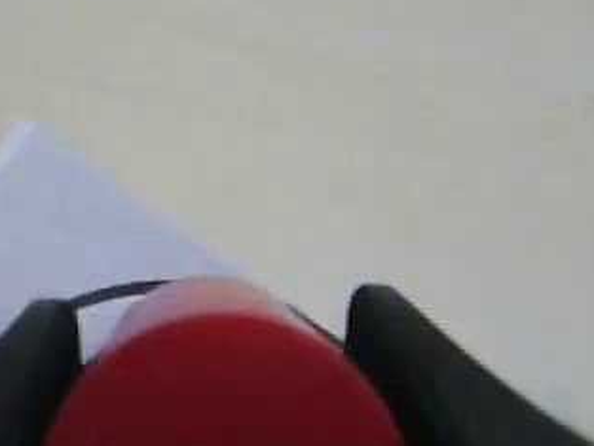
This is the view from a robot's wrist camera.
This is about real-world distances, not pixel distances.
the spot at (251, 331) to the spot at (177, 414) straight line	1 cm.
nearest pick (the spot at (67, 405), the spot at (139, 262))	The spot at (67, 405).
the spot at (251, 331) depth	8 cm.
depth to the spot at (221, 139)	19 cm.
